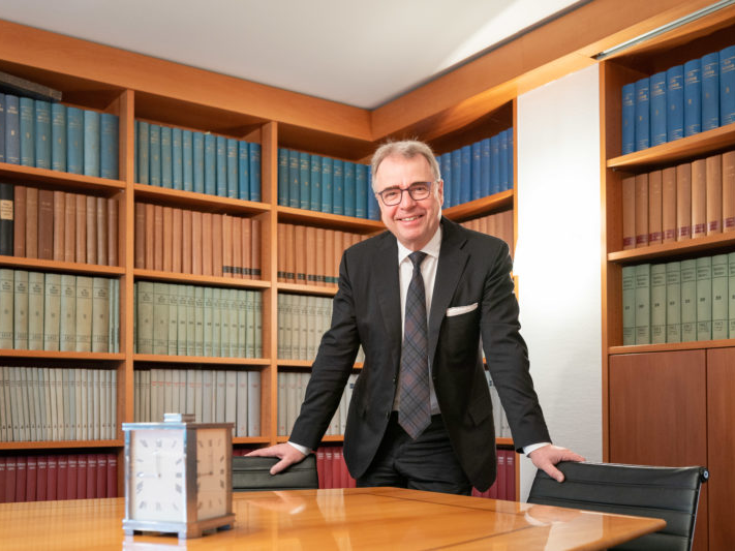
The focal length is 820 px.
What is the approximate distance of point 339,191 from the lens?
4.30 m

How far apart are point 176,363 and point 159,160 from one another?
0.95 metres

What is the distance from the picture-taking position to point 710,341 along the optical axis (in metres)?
2.78

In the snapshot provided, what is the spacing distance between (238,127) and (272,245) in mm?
672

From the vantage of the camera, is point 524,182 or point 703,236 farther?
point 524,182

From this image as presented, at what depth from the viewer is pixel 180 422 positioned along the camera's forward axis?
3.67ft

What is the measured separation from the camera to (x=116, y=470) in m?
3.57

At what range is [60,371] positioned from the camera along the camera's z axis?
11.4 feet

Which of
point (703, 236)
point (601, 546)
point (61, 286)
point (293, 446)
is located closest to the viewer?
point (601, 546)

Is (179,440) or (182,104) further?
(182,104)

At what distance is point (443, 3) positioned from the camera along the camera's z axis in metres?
3.23

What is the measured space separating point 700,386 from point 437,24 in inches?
69.4

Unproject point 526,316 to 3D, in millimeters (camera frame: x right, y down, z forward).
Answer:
(697, 181, 3603)

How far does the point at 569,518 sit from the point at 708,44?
258cm

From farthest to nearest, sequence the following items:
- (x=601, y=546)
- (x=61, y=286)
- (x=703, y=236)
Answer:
(x=61, y=286), (x=703, y=236), (x=601, y=546)

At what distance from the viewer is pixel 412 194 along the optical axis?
2.17 meters

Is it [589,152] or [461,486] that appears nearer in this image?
[461,486]

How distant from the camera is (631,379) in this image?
3.06 meters

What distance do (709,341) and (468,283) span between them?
3.62 feet

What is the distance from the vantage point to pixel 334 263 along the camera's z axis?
428 centimetres

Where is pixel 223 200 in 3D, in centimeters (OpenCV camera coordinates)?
(-68, -36, 390)

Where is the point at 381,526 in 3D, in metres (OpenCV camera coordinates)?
(0.02, 0.36, 1.19)

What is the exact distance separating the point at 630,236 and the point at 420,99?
135cm
